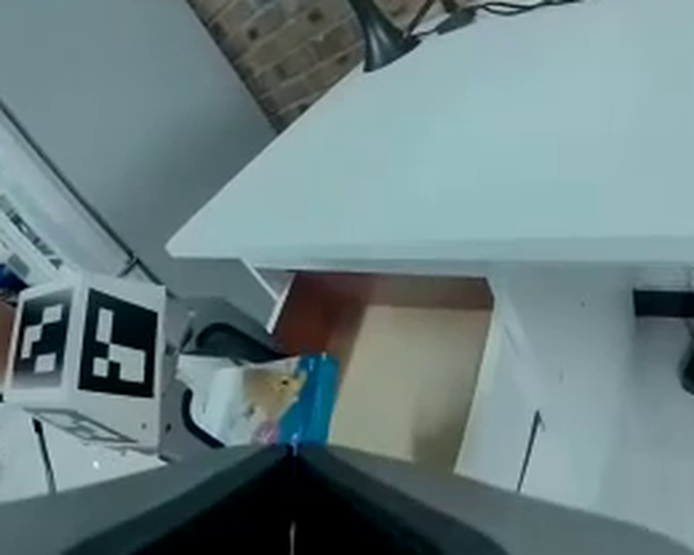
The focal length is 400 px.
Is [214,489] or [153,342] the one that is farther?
[153,342]

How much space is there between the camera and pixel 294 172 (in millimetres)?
395

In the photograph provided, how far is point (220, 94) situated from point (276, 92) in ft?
0.521

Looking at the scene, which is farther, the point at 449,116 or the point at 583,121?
the point at 449,116

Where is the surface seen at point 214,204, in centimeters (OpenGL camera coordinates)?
(-16.1, 8.9, -47.0)

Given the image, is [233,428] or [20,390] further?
[233,428]

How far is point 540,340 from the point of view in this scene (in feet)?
1.111

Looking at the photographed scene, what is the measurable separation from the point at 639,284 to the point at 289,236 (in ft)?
2.605

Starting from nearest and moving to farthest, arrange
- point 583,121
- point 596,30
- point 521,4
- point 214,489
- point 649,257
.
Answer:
1. point 214,489
2. point 649,257
3. point 583,121
4. point 596,30
5. point 521,4

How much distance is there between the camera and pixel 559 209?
0.540 feet

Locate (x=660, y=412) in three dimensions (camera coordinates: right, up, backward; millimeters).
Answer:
(606, -263, -674)

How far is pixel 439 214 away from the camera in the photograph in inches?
8.29

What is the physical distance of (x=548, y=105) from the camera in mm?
229

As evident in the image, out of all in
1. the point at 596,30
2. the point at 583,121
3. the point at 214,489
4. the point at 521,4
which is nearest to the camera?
the point at 214,489

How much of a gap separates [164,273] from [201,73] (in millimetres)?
472

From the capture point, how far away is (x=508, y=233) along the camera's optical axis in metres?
0.172

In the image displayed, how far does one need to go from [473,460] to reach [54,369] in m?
0.275

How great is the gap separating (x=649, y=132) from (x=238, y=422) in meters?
0.334

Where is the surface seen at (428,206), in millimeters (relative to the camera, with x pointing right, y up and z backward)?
(45, 39, -221)

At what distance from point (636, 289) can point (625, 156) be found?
77.8 centimetres

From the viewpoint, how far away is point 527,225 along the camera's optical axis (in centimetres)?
16.9

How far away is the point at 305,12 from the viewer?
757mm

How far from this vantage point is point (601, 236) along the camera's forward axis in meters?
0.142
